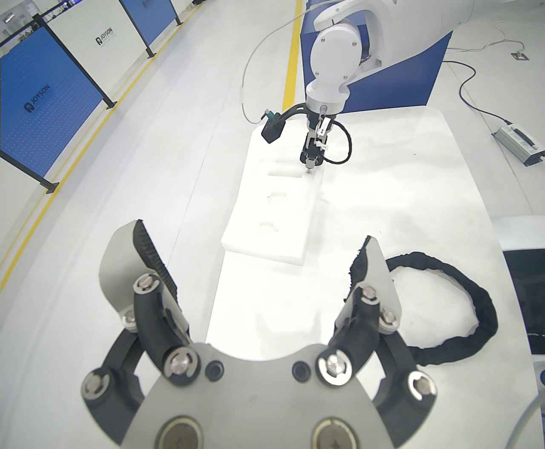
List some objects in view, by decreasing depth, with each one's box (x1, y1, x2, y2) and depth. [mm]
blue partition panel: [122, 0, 175, 45]; 3332 mm
white partition panel: [49, 0, 145, 95]; 2574 mm
blue partition panel: [301, 5, 451, 113]; 602 mm
white foam block: [221, 122, 323, 265]; 503 mm
black fabric ring: [386, 252, 498, 366]; 309 mm

